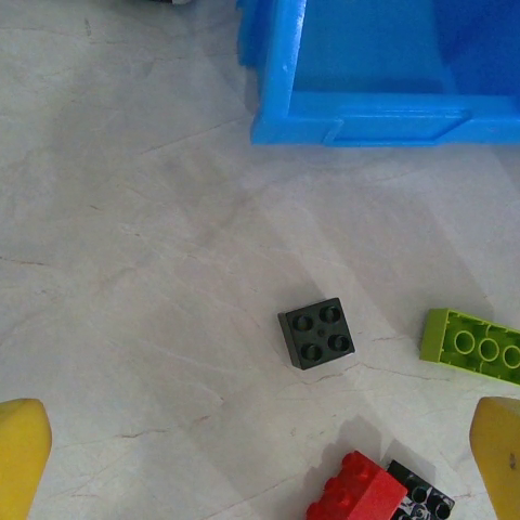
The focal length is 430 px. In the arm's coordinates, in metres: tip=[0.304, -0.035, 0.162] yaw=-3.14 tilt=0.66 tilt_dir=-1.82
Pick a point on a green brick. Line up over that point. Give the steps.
Green brick: pixel (460, 340)
Going straight down, the gripper lands at: (206, 373)
Gap right in the image ≈ 0.147 m
Gap up in the image ≈ 0.017 m
Image right, in the arm's axes = (cos(yaw), sin(yaw)) = (cos(-3.14), sin(-3.14)) = (-1.000, -0.002)
Image up, in the arm's axes = (-sin(yaw), cos(yaw)) = (0.002, -1.000)
Move = gap right × image right + gap up × image up = 0.147 × (-1.000, -0.002) + 0.017 × (0.002, -1.000) = (-0.147, -0.017) m
New position = tip + move = (0.304, -0.035) + (-0.147, -0.017) = (0.157, -0.052) m
Distance to move = √((-0.147)² + (-0.017)²) = 0.148 m
Lined up before moving (within 0.02 m)? 0.148 ≥ 0.02, so no
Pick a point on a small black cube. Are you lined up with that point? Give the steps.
Small black cube: pixel (316, 329)
Going straight down, the gripper lands at: (206, 373)
Gap right in the image ≈ 0.057 m
Gap up in the image ≈ 0.023 m
Image right, in the arm's axes = (cos(yaw), sin(yaw)) = (cos(-3.14), sin(-3.14)) = (-1.000, -0.002)
Image up, in the arm's axes = (-sin(yaw), cos(yaw)) = (0.002, -1.000)
Move = gap right × image right + gap up × image up = 0.057 × (-1.000, -0.002) + 0.023 × (0.002, -1.000) = (-0.057, -0.023) m
New position = tip + move = (0.304, -0.035) + (-0.057, -0.023) = (0.247, -0.058) m
Distance to move = √((-0.057)² + (-0.023)²) = 0.061 m
Lined up (within 0.02 m)? 0.061 ≥ 0.02, so no
